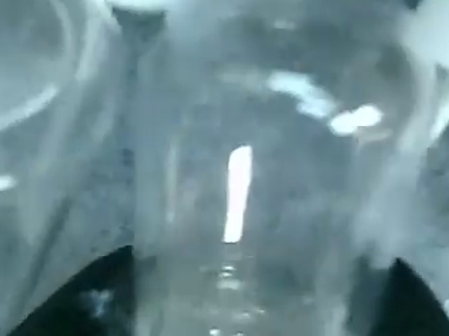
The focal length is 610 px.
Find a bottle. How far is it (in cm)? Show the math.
Location: (282, 119)
Edge pixels: (138, 150), (415, 168)
Size in pixels = sqrt((415 - 138)**2 + (168 - 150)**2) = 278 px
Physical size ~ 5.0 cm
Depth = focal length * physical size / size in pixels = 610 * 5.0 / 278 = 11.0 cm
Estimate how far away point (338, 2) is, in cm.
9.3
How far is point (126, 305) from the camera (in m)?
0.106
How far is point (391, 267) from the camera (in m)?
0.116
